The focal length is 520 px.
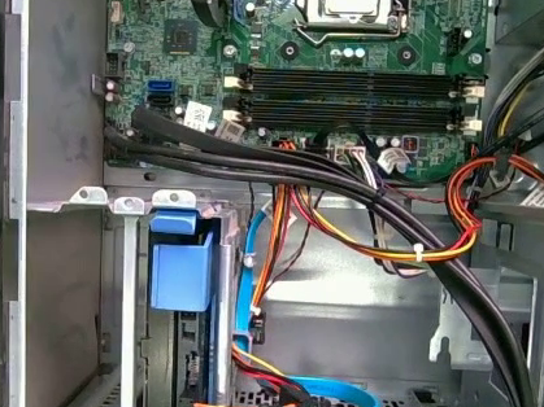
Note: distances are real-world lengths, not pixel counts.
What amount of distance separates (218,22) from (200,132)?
79 millimetres

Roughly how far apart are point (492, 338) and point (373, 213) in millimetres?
89

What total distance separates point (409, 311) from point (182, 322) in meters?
0.203

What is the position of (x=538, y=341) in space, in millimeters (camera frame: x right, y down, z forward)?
(127, 66, 245)

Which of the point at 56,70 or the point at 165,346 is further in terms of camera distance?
the point at 56,70

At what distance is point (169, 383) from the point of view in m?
0.206

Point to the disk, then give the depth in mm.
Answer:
(179,284), 201 mm

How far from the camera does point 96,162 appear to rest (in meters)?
0.336

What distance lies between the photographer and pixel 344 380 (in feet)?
1.171

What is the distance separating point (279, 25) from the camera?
0.337 meters

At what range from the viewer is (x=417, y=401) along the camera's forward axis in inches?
12.89

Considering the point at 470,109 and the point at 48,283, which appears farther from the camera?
the point at 470,109

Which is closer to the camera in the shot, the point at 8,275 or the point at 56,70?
the point at 8,275

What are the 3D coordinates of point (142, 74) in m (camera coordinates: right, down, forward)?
(-0.086, -0.085, 0.338)

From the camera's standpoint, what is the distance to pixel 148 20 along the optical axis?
0.336 meters

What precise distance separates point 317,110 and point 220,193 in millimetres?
85

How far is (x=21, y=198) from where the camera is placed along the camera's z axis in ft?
0.627

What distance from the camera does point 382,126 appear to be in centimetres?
33.0
